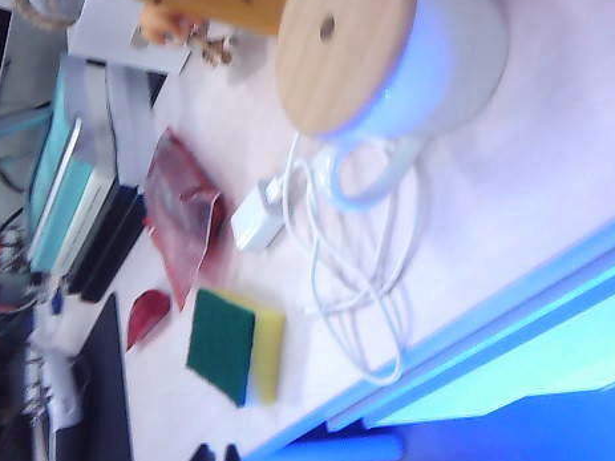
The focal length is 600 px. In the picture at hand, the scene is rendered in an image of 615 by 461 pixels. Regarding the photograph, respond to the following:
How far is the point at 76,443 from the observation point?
33.10 inches

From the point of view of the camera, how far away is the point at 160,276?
68.9cm

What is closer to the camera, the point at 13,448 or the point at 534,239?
the point at 534,239

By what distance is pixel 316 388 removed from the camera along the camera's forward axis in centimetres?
41.3

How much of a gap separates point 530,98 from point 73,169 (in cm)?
56.5

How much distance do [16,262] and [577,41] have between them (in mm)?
1247

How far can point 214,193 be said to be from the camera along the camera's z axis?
542 millimetres

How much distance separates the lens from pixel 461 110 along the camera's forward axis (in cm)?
30.6

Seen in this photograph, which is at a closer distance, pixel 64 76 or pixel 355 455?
pixel 64 76

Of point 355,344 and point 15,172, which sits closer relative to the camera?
point 355,344

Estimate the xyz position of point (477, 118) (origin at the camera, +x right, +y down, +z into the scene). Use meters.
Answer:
(0.086, -0.057, 0.313)

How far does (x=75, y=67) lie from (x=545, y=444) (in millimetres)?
983

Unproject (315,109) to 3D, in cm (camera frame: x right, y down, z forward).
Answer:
(0.4, -5.9, 29.3)

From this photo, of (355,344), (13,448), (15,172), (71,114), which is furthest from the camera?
(13,448)

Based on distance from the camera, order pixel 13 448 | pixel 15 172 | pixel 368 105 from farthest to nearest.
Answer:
pixel 13 448 → pixel 15 172 → pixel 368 105

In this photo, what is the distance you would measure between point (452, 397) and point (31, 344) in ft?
3.39

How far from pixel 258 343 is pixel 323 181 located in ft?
0.59

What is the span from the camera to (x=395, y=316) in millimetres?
352

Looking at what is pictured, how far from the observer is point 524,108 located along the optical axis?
11.43 inches

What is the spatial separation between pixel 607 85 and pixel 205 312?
13.70 inches

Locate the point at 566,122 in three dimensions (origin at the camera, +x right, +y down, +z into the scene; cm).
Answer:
(11.3, -4.7, 27.2)

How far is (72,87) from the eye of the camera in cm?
73.8

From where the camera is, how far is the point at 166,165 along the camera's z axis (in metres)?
0.60
